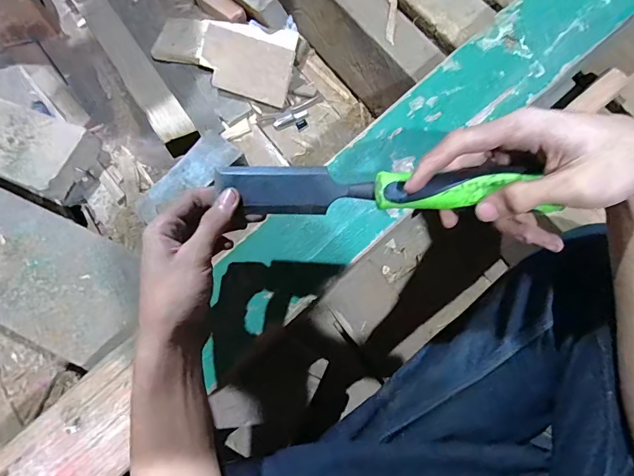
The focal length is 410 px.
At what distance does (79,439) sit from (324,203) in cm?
33.3

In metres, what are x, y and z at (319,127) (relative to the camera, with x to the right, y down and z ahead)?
(0.004, -0.172, 0.637)

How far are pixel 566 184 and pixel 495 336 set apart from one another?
19.2 centimetres

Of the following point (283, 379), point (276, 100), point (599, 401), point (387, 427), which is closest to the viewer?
point (599, 401)

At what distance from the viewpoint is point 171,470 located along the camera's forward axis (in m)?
0.271

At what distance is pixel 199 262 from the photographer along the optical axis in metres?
0.284

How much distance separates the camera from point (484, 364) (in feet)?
1.248

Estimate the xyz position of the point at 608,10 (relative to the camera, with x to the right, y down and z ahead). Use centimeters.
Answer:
(30.7, -23.9, 42.9)

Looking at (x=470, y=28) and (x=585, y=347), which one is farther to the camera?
(x=470, y=28)

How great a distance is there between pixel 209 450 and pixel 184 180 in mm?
378

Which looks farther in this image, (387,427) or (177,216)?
(387,427)

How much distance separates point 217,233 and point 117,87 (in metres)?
0.524

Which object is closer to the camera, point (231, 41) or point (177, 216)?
point (177, 216)

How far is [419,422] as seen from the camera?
0.395 meters

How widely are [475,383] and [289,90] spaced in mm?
487

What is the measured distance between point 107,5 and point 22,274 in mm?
473

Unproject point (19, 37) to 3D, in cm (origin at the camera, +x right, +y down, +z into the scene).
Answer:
(-50.6, -34.2, 70.4)

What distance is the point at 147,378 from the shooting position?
0.890ft

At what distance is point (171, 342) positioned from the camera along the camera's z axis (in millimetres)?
279

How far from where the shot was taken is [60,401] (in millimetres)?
411

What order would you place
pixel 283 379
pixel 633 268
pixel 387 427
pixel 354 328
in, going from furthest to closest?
pixel 354 328
pixel 283 379
pixel 387 427
pixel 633 268

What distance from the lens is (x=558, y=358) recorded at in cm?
35.2

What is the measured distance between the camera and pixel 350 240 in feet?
1.334
